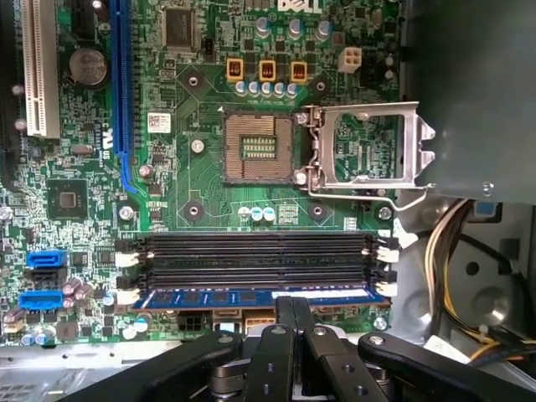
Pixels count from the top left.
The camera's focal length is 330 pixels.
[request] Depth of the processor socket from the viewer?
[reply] About 197 millimeters
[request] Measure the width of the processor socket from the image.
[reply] About 40 millimeters
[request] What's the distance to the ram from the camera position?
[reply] About 180 millimeters
